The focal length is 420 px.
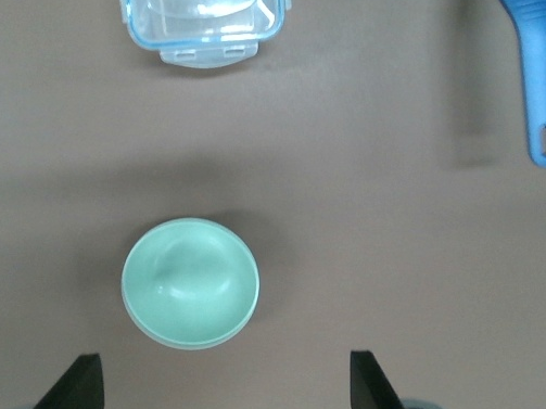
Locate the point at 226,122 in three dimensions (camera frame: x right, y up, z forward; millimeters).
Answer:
(-47, 83, 422)

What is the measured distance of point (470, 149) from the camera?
1.465 feet

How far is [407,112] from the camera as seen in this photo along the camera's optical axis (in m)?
0.434

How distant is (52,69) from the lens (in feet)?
1.304

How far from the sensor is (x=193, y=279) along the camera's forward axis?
45.2 centimetres

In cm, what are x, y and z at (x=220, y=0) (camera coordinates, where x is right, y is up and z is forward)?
(-4.4, 17.1, 34.9)

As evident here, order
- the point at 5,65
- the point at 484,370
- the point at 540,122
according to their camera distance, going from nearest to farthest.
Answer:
the point at 540,122 < the point at 5,65 < the point at 484,370

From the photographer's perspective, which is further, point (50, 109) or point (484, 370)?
point (484, 370)

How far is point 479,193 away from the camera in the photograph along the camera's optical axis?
1.502 ft

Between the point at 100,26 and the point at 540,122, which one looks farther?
the point at 100,26

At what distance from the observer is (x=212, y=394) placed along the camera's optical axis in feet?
1.589

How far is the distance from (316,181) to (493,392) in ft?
1.114

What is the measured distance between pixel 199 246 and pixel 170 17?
0.224 metres

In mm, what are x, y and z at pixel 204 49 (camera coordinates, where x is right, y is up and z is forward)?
(-56, 127, 342)

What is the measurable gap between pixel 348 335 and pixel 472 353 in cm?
15.0

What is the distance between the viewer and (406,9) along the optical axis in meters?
0.413

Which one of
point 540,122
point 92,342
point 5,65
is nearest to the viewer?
point 540,122

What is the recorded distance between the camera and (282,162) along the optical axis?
0.435 meters

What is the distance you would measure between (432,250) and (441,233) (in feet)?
0.066

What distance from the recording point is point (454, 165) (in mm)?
449

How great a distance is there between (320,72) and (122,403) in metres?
0.430

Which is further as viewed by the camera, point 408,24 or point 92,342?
point 92,342

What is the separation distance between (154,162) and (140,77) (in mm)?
84
